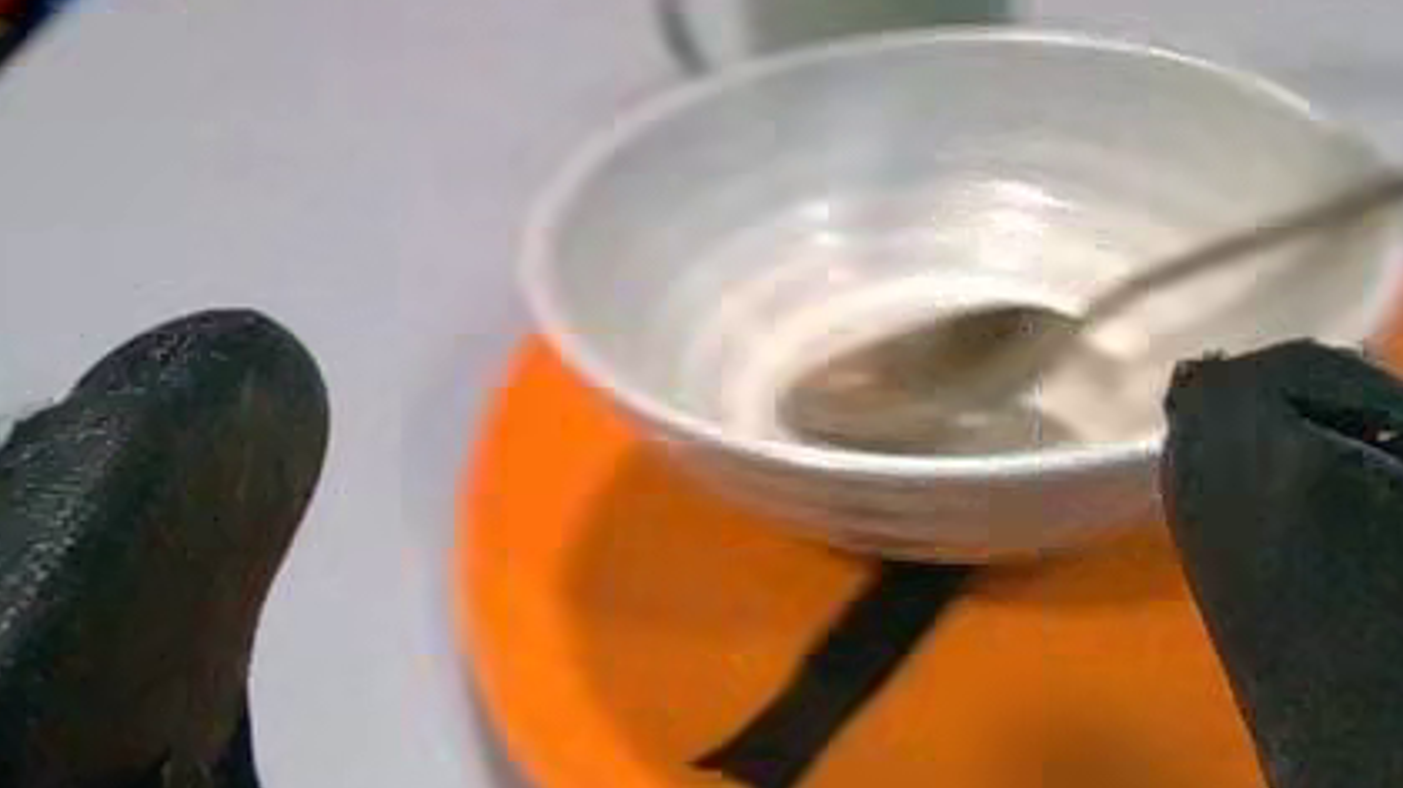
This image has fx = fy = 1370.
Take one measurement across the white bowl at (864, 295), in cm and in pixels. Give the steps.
True size: about 14.7 cm
Edges: (529, 295), (1397, 295)
Size in pixels = 1397 - 529 = 868 px
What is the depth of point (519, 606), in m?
0.265
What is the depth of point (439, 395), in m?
0.352
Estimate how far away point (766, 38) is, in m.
0.381
